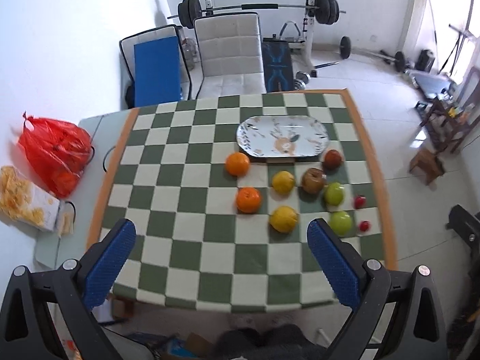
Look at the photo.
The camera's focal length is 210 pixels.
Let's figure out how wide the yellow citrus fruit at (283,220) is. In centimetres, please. 6.0 centimeters
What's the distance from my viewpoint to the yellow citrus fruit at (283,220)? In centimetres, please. 42.8 centimeters
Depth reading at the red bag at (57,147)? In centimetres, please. 54.1 centimeters
